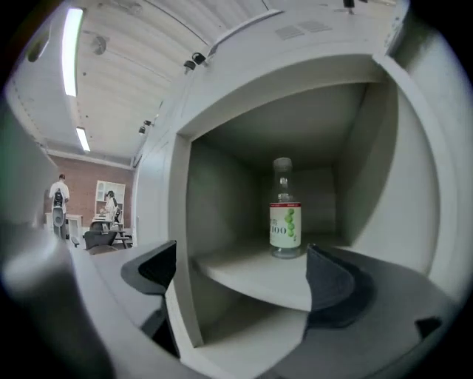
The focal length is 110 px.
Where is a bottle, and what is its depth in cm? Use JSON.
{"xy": [284, 209], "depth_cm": 18.9}
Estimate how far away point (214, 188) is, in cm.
24.3
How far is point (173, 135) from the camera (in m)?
0.154
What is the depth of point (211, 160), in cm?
24.1
